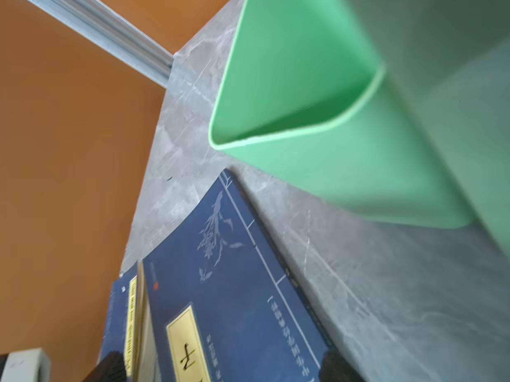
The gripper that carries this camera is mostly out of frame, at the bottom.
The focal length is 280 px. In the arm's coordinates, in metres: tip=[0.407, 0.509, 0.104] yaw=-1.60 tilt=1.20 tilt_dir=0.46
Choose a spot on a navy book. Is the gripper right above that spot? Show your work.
Navy book: pixel (243, 343)
Where the gripper would land: (345, 366)
Offset right in the picture ≈ -0.061 m
Offset up in the picture ≈ 0.013 m
Picture right, in the arm's axes = (cos(yaw), sin(yaw)) = (cos(-1.60), sin(-1.60)) = (-0.029, -1.000)
Picture up, in the arm's axes = (-sin(yaw), cos(yaw)) = (1.000, -0.029)
Move = offset right × picture right + offset up × picture up = -0.061 × (-0.029, -1.000) + 0.013 × (1.000, -0.029) = (0.015, 0.061) m
Goal = tip + move = (0.407, 0.509) + (0.015, 0.061) = (0.422, 0.570) m
Length of the move = √(0.015² + 0.061²) = 0.063 m
Lined up (within 0.02 m)? 0.063 ≥ 0.02, so no
